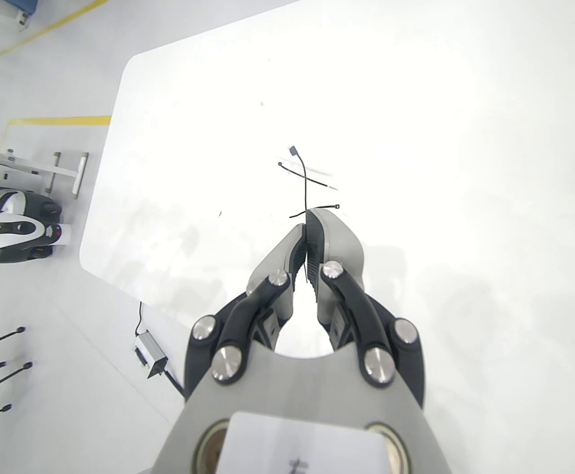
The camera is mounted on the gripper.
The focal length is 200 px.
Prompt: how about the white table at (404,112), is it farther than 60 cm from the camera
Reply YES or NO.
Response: NO.

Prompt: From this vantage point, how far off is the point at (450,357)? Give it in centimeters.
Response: 20.8

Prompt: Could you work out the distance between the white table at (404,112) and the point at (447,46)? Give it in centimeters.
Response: 8.6

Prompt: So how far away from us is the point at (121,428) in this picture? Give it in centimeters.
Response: 139.9

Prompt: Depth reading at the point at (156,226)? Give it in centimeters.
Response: 42.6

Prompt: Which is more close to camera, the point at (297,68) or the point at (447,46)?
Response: point at (447,46)

